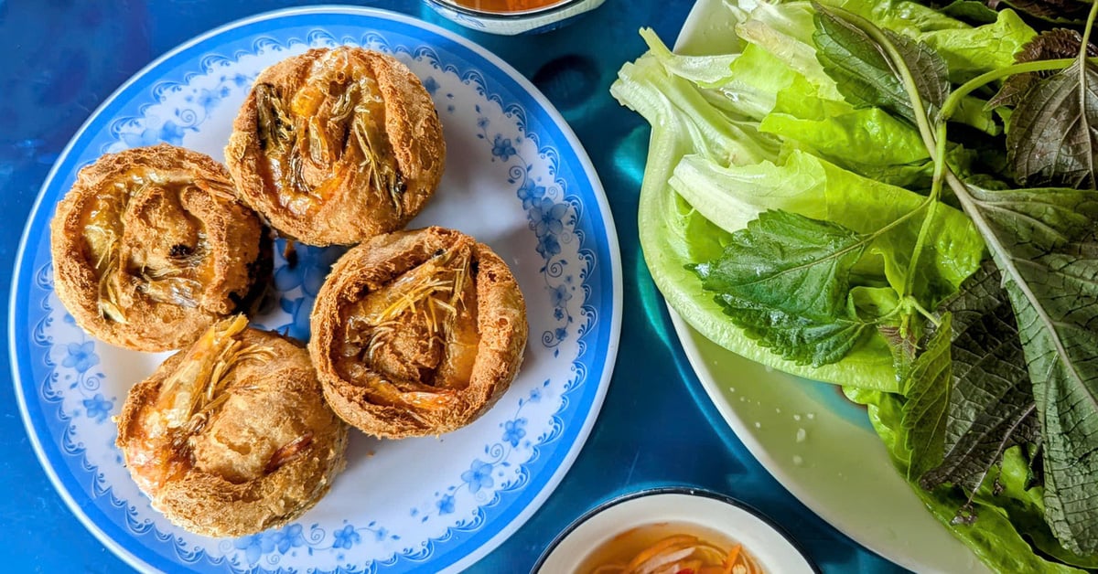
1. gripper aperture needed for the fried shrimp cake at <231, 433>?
Approximately 7.6cm.
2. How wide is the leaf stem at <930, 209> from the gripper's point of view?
It measures about 0.3cm.
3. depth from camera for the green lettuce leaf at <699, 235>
About 38.5cm.
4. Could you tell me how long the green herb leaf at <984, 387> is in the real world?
Maybe 8.1cm.
